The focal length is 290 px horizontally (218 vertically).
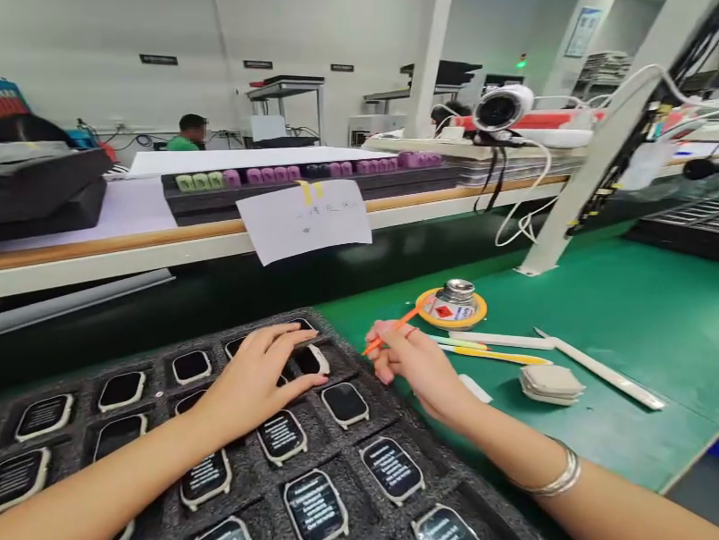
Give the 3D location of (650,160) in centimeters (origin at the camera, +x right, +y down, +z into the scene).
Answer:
(44.3, -22.7, 48.8)

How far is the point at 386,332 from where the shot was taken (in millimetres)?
304

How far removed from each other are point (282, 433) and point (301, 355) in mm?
99

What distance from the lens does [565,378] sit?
347mm

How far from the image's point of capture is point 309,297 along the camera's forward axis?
91.2cm

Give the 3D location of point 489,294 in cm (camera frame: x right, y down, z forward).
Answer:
(23.5, 6.0, 56.6)

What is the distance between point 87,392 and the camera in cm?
28.3

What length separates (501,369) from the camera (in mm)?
392

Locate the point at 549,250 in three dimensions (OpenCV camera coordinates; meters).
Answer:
(0.367, -0.052, 0.611)

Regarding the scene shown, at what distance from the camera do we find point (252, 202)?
0.26 m

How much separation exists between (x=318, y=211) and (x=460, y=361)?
0.31 m

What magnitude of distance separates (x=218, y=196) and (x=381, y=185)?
0.568 feet

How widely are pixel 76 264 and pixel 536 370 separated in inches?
19.05

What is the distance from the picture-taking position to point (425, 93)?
0.68 m

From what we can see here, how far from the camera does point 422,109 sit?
70.8 cm

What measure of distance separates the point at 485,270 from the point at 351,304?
301 mm

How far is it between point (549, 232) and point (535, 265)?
9.3 cm

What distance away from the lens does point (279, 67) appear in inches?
99.14
